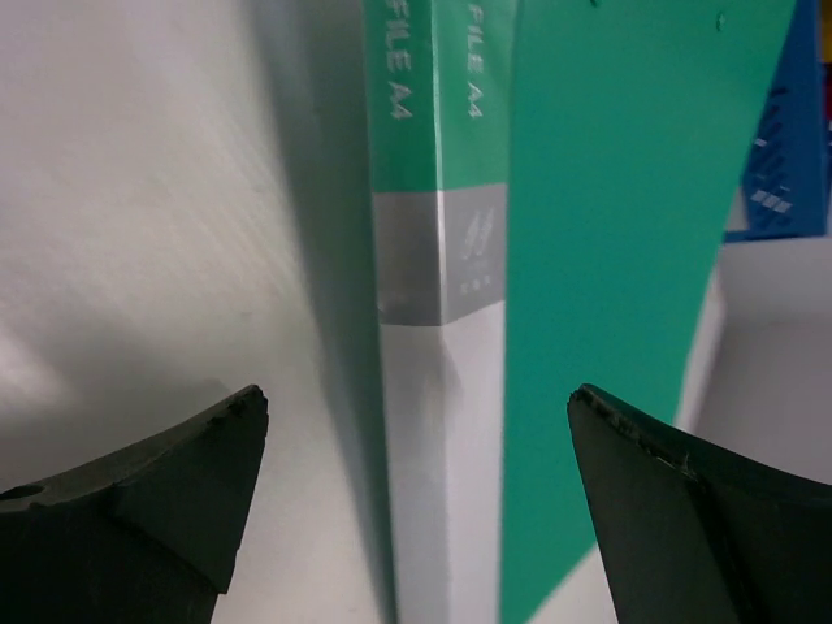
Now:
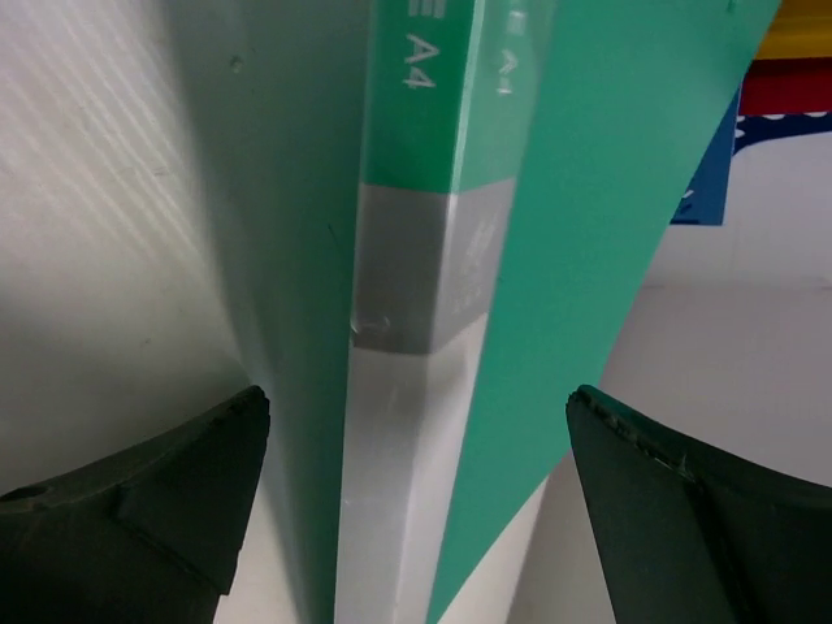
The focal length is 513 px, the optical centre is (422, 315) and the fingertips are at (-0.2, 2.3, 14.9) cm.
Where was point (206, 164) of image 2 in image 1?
[293, 187]
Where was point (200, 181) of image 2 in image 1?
[290, 198]
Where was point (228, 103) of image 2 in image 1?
[310, 143]
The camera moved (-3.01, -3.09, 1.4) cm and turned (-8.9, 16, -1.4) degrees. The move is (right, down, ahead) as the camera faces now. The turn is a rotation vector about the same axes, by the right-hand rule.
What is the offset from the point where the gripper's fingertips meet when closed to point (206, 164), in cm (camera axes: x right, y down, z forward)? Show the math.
Match in image 1: (293, 187)
Lens distortion: small
Without the rotation = (293, 187) rotated by (8.9, -16, 1.4) degrees = (116, 70)
Parallax in y = 70 − 164 = -94 px
Pixels from centre = 70 − 315 = -245 px
Depth = (focal length × move down − pixels from centre × move ahead) / parallax = (513 × (-3.09) − (-245) × 1.4) / (-94) = (-1585.17 − (-343)) / (-94) = -1242.17 / (-94) = 13.2 cm
Right of the camera = (x − centre x) × depth / focal length = (206 − 422) × 13.2 / 513 = -5.6 cm
Down from the camera = (y − centre y) × depth / focal length = (164 − 315) × 13.2 / 513 = -3.9 cm
Offset = (right, down, depth) − fingertips = (-5.6, -3.9, 13.2) − (-0.2, 2.3, 14.9) = (-5.4, -6.2, -1.7) cm
Between the fingers? no
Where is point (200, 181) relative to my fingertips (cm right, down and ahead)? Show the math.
Match in image 1: (290, 198)
Lens distortion: small
Without the rotation = (290, 198) rotated by (8.9, -16, 1.4) degrees = (112, 83)
Parallax in y = 83 − 181 = -98 px
Pixels from centre = 83 − 315 = -232 px
Depth = (focal length × move down − pixels from centre × move ahead) / parallax = (513 × (-3.09) − (-232) × 1.4) / (-98) = (-1585.17 − (-324.8)) / (-98) = -1260.37 / (-98) = 12.9 cm
Right of the camera = (x − centre x) × depth / focal length = (200 − 422) × 12.9 / 513 = -5.6 cm
Down from the camera = (y − centre y) × depth / focal length = (181 − 315) × 12.9 / 513 = -3.4 cm
Offset = (right, down, depth) − fingertips = (-5.6, -3.4, 12.9) − (-0.2, 2.3, 14.9) = (-5.4, -5.7, -2.0) cm
Between the fingers? no
